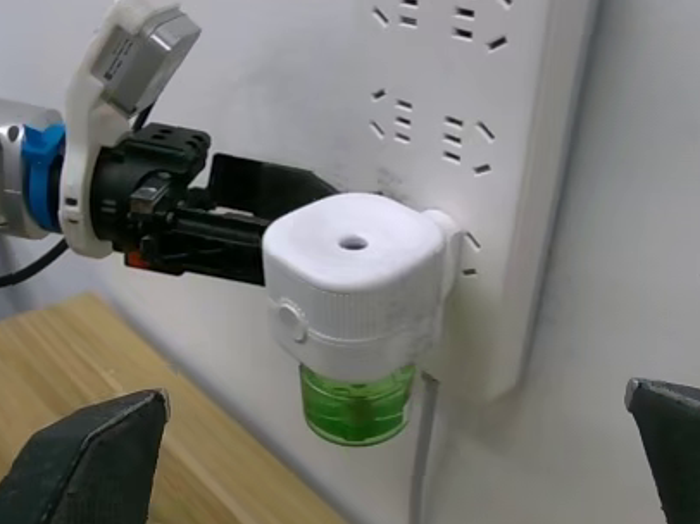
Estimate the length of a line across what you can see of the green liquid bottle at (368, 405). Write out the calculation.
True size ≈ 3.6 cm
Endpoints: (304, 405), (407, 405)
Apparent size = 407 - 304 = 103 px
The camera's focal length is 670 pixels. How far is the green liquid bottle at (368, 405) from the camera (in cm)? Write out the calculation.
Distance = focal length · true size / apparent size = 670 · 3.6 / 103 = 23.4 cm
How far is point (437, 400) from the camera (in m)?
0.348
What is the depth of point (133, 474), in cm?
8.9
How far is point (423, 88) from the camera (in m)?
0.213
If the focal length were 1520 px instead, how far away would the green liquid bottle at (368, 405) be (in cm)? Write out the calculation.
Distance = focal length · true size / apparent size = 1520 · 3.6 / 103 = 53.1 cm
